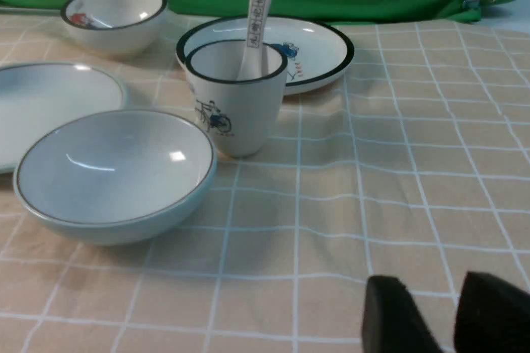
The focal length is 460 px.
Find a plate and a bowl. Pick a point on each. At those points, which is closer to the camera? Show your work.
Plate: pixel (0, 108), depth ≈ 42.3 cm
Bowl: pixel (115, 175), depth ≈ 35.5 cm
Compare the depths: 35.5 < 42.3
Answer: bowl
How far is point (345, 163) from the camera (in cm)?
37.3
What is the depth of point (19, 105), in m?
0.43
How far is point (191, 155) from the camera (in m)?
0.34
